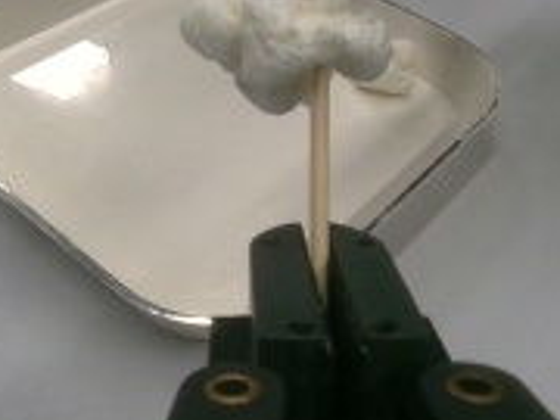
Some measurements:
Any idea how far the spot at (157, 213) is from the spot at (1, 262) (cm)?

Roughly 4.4 cm.

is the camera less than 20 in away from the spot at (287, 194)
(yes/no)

Yes.

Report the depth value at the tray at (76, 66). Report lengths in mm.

Roughly 228 mm.

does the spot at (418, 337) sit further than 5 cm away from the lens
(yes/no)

Yes.

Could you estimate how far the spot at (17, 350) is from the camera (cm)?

Roughly 15.6 cm.

